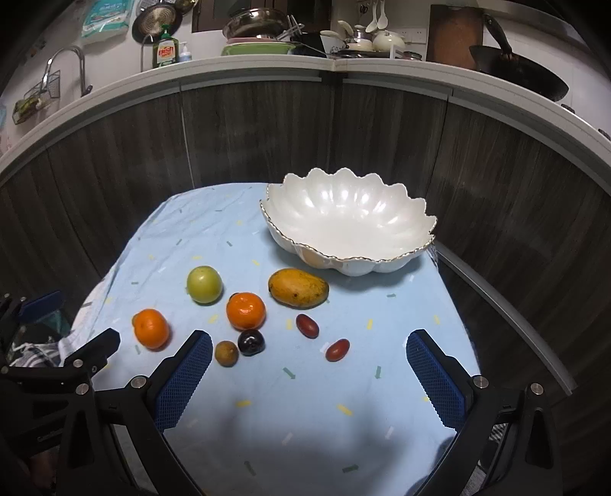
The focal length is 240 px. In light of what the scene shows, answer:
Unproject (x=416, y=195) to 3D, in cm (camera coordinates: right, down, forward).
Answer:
(25.3, -15.7, 50.0)

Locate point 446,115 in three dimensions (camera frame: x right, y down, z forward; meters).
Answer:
(0.274, -0.294, 0.341)

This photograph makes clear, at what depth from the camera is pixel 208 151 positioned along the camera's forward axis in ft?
1.744

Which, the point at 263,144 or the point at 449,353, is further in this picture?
the point at 263,144

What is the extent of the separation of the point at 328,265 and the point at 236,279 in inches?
5.21

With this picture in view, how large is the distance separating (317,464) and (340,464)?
0.021m

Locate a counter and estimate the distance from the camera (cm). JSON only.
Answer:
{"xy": [267, 65], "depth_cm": 43.3}

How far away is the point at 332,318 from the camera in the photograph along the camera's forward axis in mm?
280

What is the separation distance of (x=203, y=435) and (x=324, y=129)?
0.786m

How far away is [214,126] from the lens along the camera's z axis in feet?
1.623

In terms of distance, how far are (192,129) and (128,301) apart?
0.440 meters

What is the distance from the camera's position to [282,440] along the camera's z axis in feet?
0.562

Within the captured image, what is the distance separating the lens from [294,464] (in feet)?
0.503

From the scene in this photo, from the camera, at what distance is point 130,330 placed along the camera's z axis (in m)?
0.238

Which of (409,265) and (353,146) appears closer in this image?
(409,265)

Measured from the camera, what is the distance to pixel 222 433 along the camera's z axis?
169 millimetres

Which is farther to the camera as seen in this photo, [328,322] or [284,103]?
[284,103]

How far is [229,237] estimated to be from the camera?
1.284 ft

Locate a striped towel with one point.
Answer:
[34,351]
